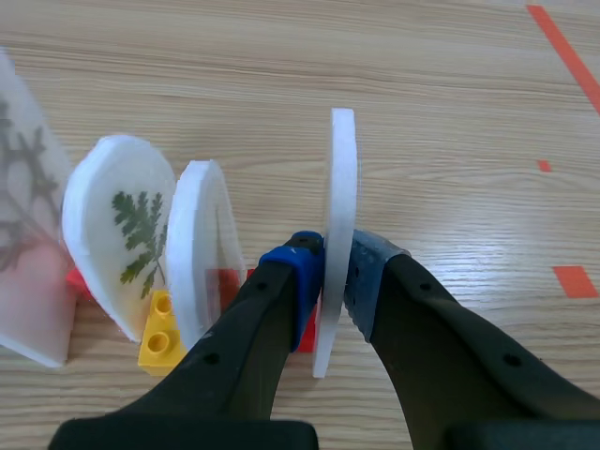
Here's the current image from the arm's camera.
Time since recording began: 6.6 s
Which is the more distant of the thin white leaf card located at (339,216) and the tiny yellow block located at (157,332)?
tiny yellow block
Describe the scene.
A gripper with dark fingers and blue tips holds a thin white piece upright above a light wood-grain surface. To the left stand more whitish pieces, one showing a green leaf, near yellow and red toy bricks. Strips and patches of red-orange mark the surface on the right.
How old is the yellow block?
Can't tell from the photo
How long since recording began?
6.6 s
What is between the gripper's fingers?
A thin white slab, seen edge-on
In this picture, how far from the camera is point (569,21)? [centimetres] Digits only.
37.2
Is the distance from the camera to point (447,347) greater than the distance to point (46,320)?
No.
